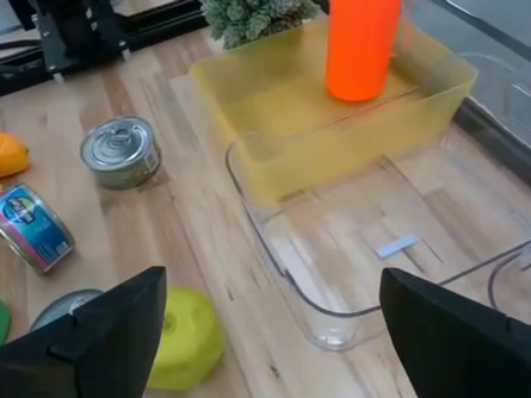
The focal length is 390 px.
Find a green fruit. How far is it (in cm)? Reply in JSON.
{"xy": [191, 349], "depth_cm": 26.6}
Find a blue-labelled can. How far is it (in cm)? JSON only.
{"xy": [26, 222], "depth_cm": 33.5}
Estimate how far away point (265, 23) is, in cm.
44.1
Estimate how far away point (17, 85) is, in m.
0.580
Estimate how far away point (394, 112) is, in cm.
36.8
